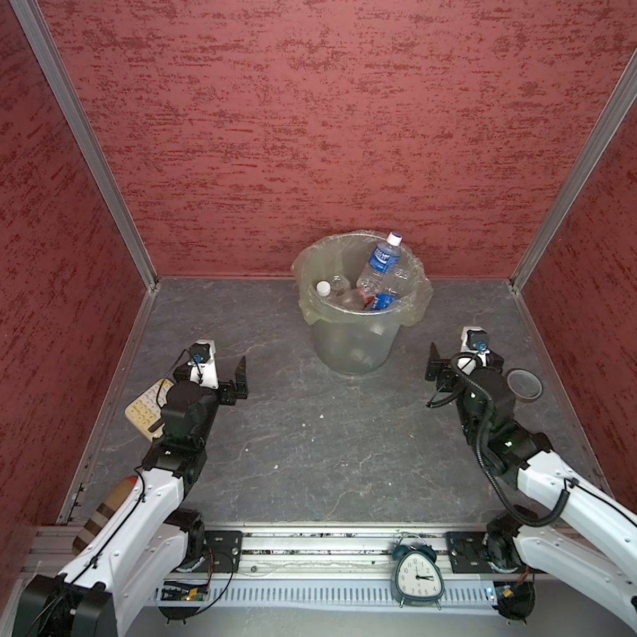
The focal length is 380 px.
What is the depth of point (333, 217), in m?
1.086
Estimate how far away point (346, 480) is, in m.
0.852
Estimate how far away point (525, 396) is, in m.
0.975
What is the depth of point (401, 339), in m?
1.097
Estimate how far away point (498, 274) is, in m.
1.253
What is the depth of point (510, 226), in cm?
110.8
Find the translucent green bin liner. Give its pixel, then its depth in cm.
(356, 274), 97.0 cm
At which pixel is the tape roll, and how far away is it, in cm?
(523, 385), 100.3 cm
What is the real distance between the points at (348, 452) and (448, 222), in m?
0.688
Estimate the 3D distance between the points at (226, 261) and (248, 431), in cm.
55.8
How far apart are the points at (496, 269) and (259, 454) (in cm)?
92.3
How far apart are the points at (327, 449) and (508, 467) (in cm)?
42.0
